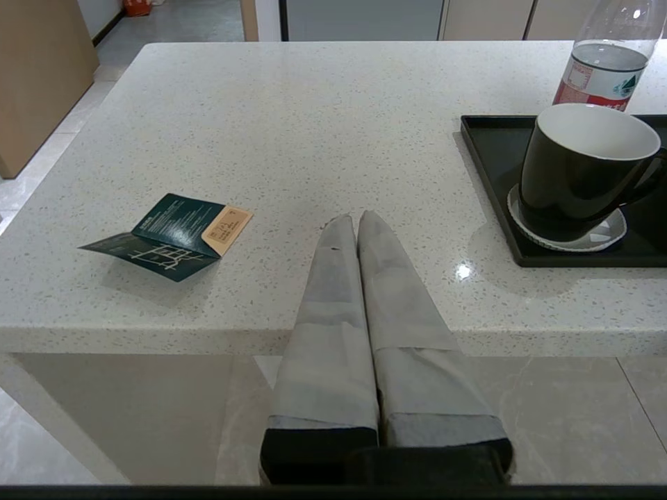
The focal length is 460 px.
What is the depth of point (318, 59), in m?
0.733
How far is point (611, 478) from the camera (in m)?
1.041
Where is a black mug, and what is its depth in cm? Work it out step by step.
Pixel: (571, 188)
Edges: (546, 109), (612, 211)
Span in pixels = sqrt((612 - 546)^2 + (211 - 109)^2) = 121 px
Actual span: about 10.3 cm
Distance = focal length * actual span / span in pixels = 460 * 10.3 / 121 = 39.2 cm
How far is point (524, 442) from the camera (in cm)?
111.0
